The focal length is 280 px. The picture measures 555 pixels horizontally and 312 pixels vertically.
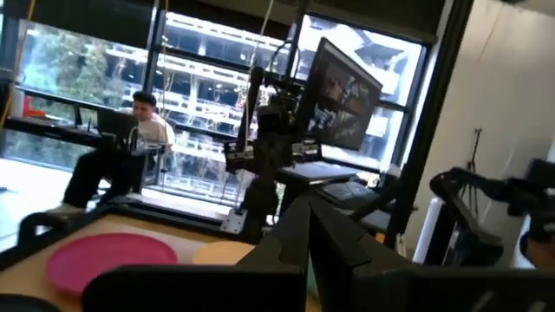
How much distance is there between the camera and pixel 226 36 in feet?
10.40

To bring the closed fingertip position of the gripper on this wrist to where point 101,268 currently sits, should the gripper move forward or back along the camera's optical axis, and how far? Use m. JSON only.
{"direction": "forward", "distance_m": 0.374}

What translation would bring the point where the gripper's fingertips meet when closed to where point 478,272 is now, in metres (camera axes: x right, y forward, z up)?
(0.015, -0.075, 0.005)

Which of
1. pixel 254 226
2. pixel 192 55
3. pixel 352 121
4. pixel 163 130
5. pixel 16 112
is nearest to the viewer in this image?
pixel 254 226

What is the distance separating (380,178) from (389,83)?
45.95 inches

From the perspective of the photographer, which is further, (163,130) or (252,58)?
(252,58)

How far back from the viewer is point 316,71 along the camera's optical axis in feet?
3.18

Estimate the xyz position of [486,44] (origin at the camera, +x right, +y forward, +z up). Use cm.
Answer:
(231.7, 310.9, 128.1)

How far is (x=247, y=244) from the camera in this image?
26.50 inches

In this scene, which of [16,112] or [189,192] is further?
[189,192]

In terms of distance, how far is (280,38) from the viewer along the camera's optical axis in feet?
10.62

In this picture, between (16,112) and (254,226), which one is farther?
(16,112)

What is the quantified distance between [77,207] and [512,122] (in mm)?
4589

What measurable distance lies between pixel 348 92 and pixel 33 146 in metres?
3.54

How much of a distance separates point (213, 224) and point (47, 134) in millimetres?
1700

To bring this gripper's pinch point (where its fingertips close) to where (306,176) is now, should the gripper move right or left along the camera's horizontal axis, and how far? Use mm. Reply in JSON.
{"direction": "right", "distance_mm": 93}

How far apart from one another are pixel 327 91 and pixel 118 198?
776mm

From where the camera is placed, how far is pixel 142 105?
2296 millimetres

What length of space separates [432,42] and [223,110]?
258.3 centimetres

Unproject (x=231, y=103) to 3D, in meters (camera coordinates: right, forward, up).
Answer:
(-0.563, 3.295, 0.649)

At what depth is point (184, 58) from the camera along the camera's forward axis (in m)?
3.20

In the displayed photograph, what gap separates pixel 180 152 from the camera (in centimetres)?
334.7

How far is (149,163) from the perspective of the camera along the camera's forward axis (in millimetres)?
2279

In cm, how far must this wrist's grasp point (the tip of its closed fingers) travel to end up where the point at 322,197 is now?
101.0

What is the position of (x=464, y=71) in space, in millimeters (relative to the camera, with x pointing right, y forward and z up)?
(2092, 3156, 993)

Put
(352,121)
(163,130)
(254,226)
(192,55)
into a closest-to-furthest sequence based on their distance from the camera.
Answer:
(254,226) < (352,121) < (163,130) < (192,55)

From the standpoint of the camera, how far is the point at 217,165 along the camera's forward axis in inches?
132.70
